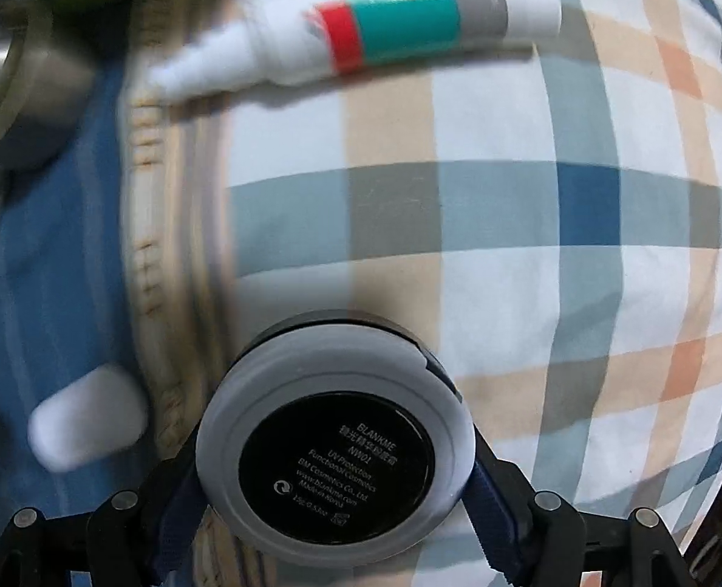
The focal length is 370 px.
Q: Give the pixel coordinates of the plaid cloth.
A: [551, 230]
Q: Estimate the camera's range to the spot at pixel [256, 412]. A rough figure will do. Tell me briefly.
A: 0.08m, roughly.
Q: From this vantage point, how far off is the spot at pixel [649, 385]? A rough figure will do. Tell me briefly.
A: Looks like 0.17m.
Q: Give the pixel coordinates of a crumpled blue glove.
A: No crumpled blue glove in view, so I can't say.
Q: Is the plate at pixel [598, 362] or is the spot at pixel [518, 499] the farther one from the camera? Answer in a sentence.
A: No plate in view, so I can't say.
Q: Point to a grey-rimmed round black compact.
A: [335, 461]
